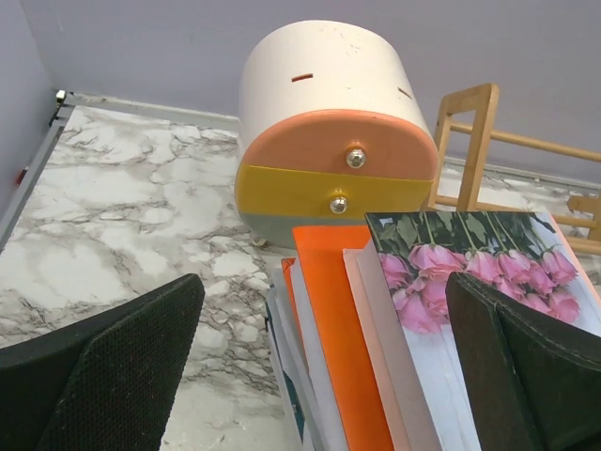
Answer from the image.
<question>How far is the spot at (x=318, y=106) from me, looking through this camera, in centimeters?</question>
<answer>Roughly 38.6 centimeters.</answer>
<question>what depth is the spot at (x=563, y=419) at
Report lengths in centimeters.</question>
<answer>6.8 centimeters from the camera.</answer>
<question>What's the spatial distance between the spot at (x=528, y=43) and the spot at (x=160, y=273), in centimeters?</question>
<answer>Straight line: 62.1 centimeters.</answer>
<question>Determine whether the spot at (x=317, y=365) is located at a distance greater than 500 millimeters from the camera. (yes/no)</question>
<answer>no</answer>
